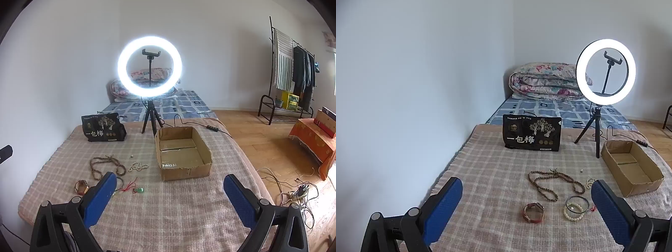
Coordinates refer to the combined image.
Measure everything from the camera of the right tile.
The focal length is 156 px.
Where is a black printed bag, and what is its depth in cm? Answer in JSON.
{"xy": [532, 133], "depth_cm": 62.8}
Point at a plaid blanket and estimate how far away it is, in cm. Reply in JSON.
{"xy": [486, 168], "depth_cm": 54.5}
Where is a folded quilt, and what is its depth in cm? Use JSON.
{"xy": [545, 82], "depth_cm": 131.4}
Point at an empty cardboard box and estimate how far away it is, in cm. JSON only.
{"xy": [632, 168], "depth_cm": 50.5}
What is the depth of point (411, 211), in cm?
6.2
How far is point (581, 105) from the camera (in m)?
1.247
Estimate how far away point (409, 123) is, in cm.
35.8
